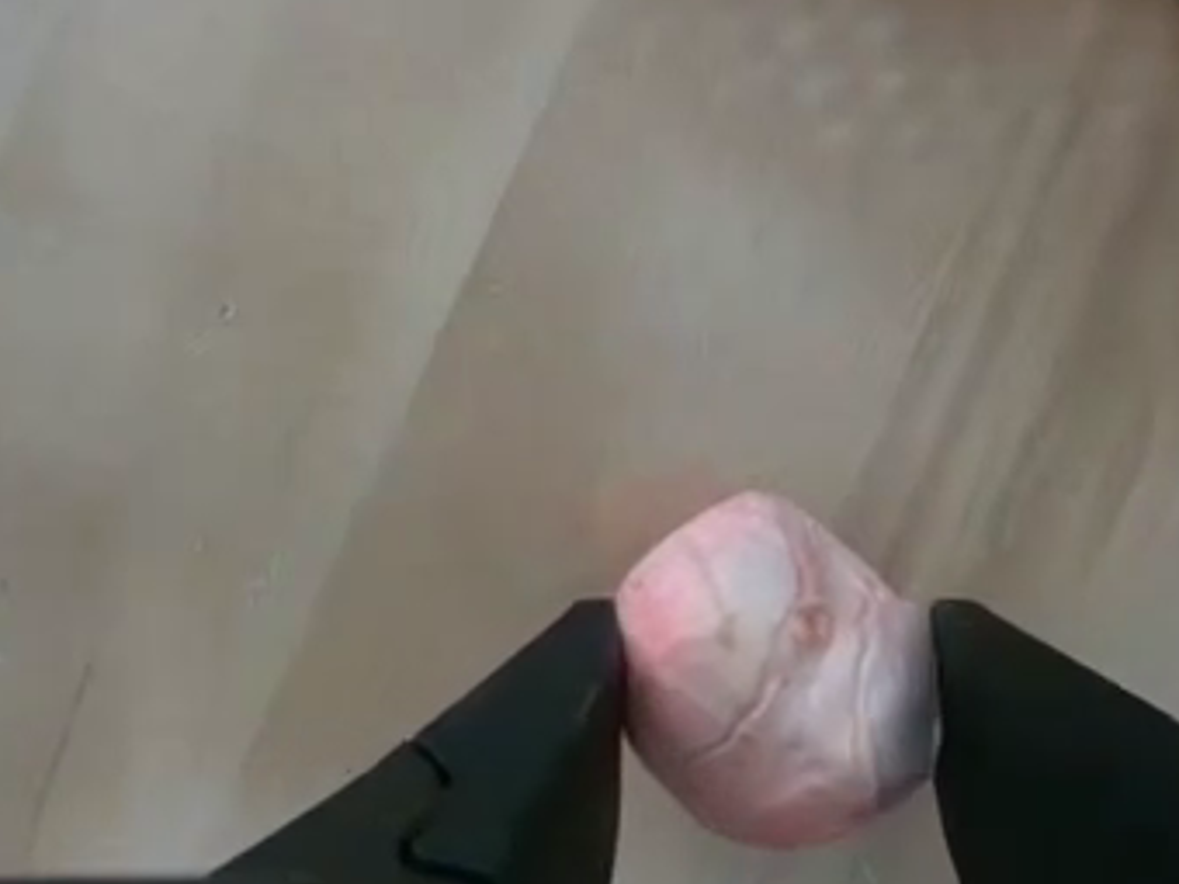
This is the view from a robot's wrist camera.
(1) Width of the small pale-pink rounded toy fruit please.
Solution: approximately 3.1 centimeters
